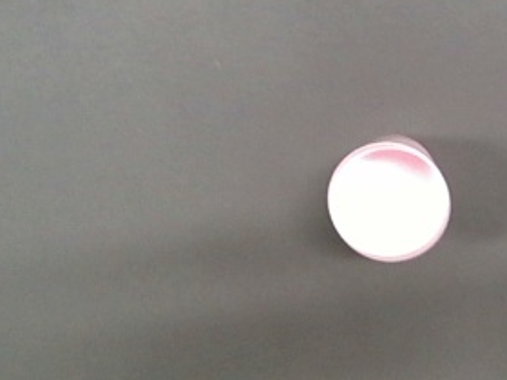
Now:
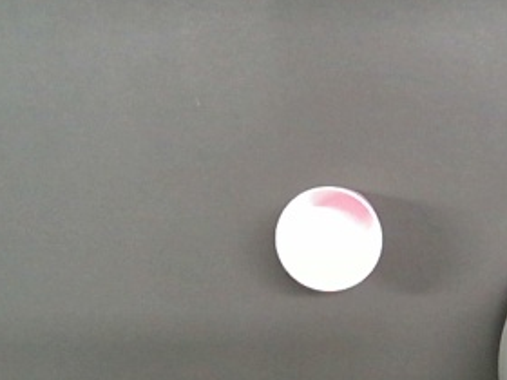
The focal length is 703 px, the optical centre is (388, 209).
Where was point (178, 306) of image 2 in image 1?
[234, 286]
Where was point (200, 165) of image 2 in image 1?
[231, 133]
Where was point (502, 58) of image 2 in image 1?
out of view
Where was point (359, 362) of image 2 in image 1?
[436, 320]
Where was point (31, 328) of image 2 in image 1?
[87, 328]
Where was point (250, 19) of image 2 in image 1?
out of view
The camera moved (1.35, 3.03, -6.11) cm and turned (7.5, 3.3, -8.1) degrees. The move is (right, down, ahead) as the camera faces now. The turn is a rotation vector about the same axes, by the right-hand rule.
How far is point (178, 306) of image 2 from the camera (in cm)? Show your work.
Match in image 1: (234, 286)
Lens distortion: small
Without the rotation = (234, 286) rotated by (-7.5, -3.3, 8.1) degrees = (171, 356)
Parallax in y = 356 - 306 = 50 px
Pixels from centre = 356 - 209 = 147 px
Depth = (focal length * move down - pixels from centre * move ahead) / parallax = (703 * 3.03 - 147 * (-6.11)) / 50 = (2130.09 - (-898.17)) / 50 = 3028.26 / 50 = 60.6 cm
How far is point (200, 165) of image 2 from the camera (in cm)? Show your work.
Match in image 1: (231, 133)
Lens distortion: small
Without the rotation = (231, 133) rotated by (-7.5, -3.3, 8.1) degrees = (195, 200)
Parallax in y = 200 - 165 = 35 px
Pixels from centre = 200 - 209 = -9 px
Depth = (focal length * move down - pixels from centre * move ahead) / parallax = (703 * 3.03 - (-9) * (-6.11)) / 35 = (2130.09 - 54.99) / 35 = 2075.1 / 35 = 59.3 cm
